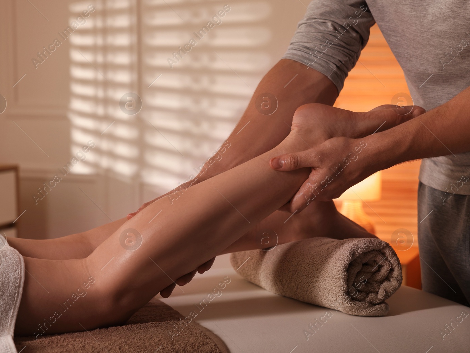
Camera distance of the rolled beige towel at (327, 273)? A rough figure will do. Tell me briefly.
Roughly 103 cm from the viewpoint.
